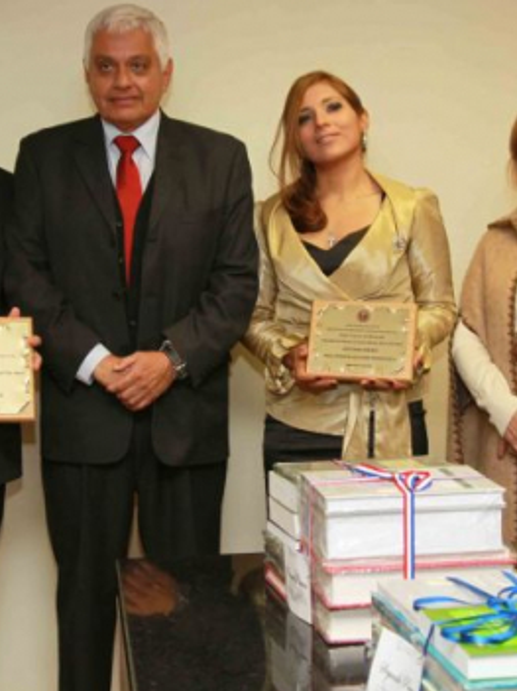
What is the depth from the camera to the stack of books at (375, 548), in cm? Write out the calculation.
Opposite edges: (266, 557), (514, 557)
True size parallel to the image plane ≈ 33.8 cm
Apparent size = 514 - 266 = 248 px
Focal length ≈ 1150 px
Depth = focal length · true size / apparent size = 1150 · 33.8 / 248 = 156.7 cm
